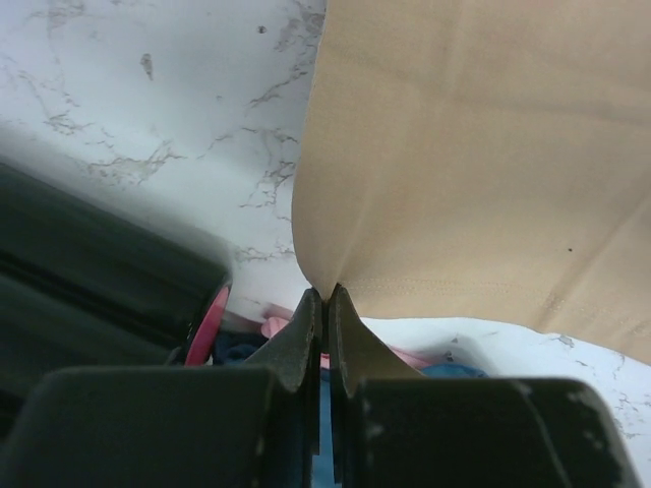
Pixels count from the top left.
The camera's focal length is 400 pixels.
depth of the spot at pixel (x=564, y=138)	6.5 in
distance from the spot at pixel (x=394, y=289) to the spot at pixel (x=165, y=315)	4.7 in
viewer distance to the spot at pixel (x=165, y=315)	8.0 in
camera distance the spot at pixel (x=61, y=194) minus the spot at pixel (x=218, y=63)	2.3 in
